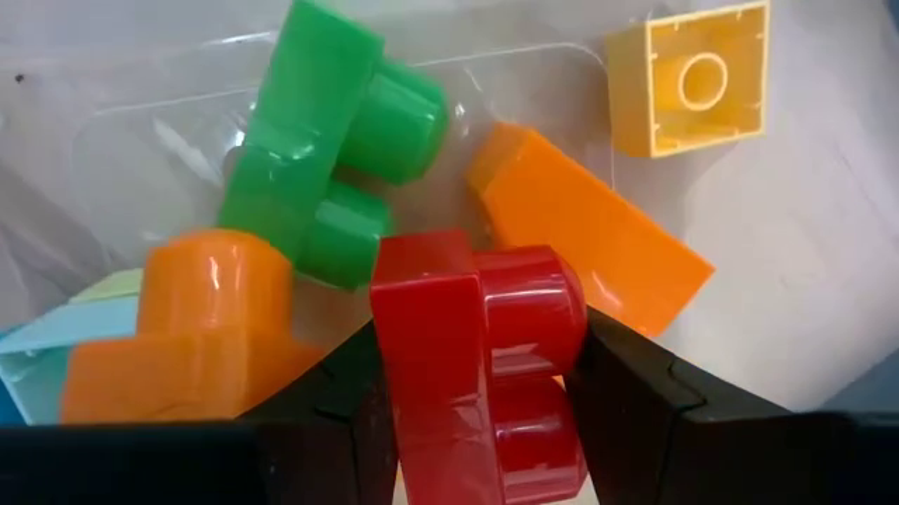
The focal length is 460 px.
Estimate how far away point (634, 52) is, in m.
0.112
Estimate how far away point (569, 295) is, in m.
0.082
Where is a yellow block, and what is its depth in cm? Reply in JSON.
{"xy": [688, 61], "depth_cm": 11.0}
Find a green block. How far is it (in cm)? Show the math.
Location: (351, 111)
Edges: (255, 113), (400, 183)
Apparent size = √((400 - 255)² + (183 - 113)²) = 161 px
Actual size ≈ 3.7 cm
Depth = focal length · actual size / apparent size = 460 · 3.7 / 161 = 10.6 cm
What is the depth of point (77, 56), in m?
0.115
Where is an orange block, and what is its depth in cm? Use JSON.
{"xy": [554, 208], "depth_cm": 10.6}
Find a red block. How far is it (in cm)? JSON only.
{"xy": [479, 310], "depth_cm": 7.7}
